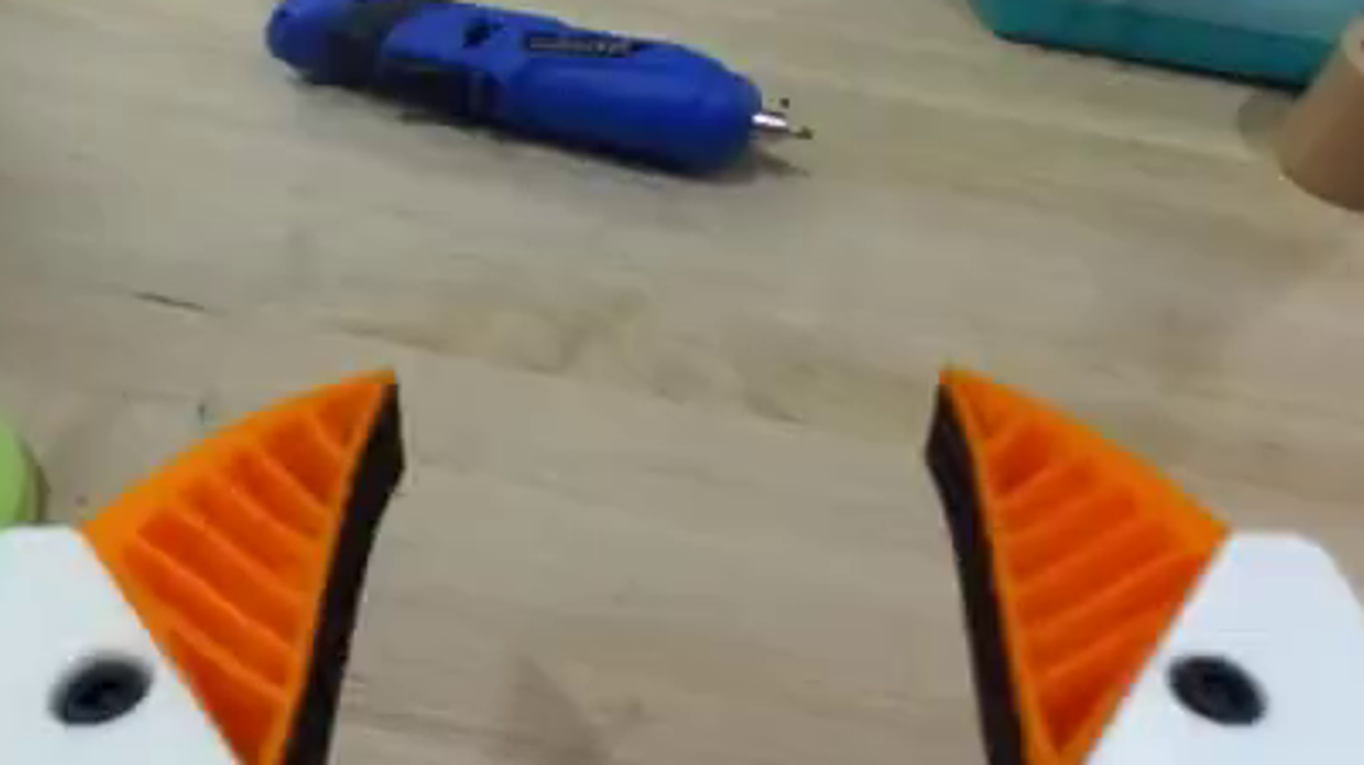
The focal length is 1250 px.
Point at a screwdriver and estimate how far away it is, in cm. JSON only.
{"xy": [624, 96], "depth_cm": 40.2}
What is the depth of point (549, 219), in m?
0.405
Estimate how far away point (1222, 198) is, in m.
0.433
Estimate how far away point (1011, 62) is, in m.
0.460
